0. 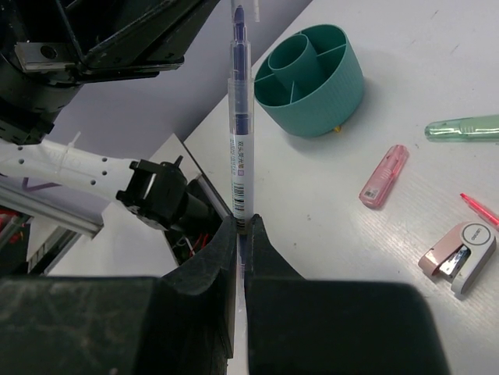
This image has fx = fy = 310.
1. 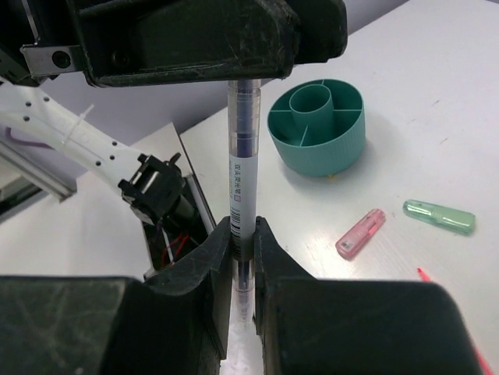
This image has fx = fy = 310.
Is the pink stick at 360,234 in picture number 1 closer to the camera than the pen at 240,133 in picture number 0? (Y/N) N
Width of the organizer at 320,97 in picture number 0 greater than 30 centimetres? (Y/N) N
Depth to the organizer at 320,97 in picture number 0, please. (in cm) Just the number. 38.7
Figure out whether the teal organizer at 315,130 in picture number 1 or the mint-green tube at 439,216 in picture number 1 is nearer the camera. mint-green tube
